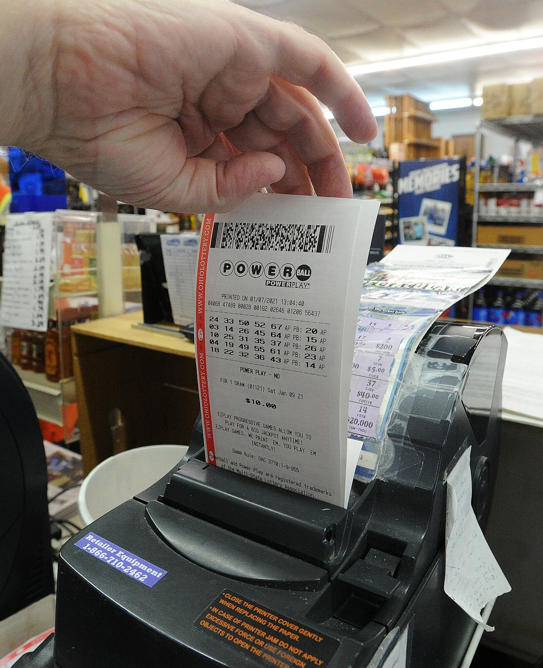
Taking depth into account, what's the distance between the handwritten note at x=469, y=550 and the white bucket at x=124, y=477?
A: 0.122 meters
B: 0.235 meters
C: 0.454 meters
C: 0.454 meters
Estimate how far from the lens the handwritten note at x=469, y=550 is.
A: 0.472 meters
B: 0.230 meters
A: 0.472 meters
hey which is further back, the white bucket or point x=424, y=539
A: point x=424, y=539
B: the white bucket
B: the white bucket
